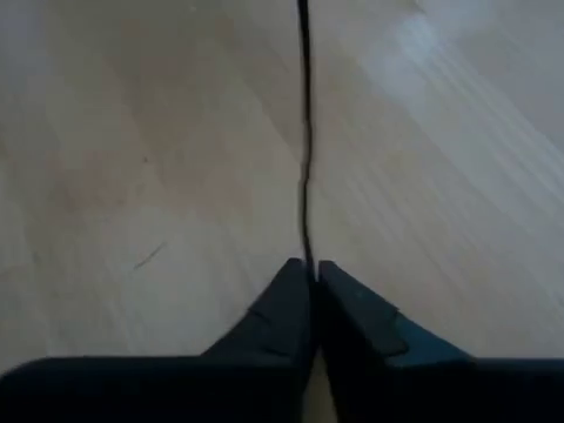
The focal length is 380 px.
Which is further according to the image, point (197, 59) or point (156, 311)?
point (197, 59)

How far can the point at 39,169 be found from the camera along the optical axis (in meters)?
0.116

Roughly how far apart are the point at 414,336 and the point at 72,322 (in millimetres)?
85

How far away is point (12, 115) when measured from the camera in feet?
0.405

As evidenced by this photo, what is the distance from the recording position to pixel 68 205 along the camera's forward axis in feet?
0.367

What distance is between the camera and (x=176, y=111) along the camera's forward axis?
0.128m

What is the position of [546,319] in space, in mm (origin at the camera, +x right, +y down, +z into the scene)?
(74, 30, 107)

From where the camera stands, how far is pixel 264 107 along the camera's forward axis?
0.131 m

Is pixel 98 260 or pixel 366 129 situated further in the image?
pixel 366 129

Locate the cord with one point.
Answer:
[308, 140]

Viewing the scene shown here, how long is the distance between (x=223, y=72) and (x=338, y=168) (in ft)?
0.180

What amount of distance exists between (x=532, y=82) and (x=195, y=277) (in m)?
0.141

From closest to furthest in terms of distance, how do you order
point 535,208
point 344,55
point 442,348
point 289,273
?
point 442,348 → point 289,273 → point 535,208 → point 344,55

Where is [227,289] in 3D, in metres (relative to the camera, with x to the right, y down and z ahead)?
(-0.015, 0.021, 0.105)

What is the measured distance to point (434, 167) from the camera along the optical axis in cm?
12.5

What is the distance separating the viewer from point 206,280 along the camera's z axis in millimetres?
105

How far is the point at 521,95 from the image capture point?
140 millimetres
